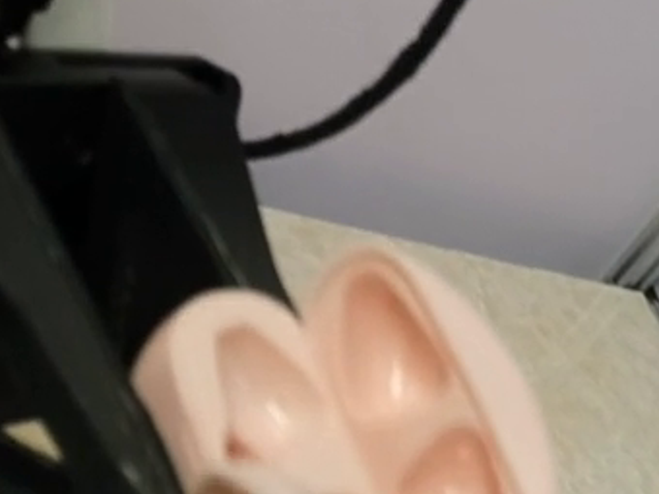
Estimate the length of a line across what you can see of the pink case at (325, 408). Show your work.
Real size ≈ 4.4 cm
Edges: (150, 408), (537, 408)
Size in the image = 537 - 150 = 387 px
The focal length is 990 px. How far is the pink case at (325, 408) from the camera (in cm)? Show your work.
Distance = focal length * real size / size in the image = 990 * 4.4 / 387 = 11.3 cm
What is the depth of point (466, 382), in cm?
10.5
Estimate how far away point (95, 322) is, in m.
0.121
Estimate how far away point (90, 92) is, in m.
0.160
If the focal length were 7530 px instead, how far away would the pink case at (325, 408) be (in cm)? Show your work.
Distance = focal length * real size / size in the image = 7530 * 4.4 / 387 = 85.6 cm
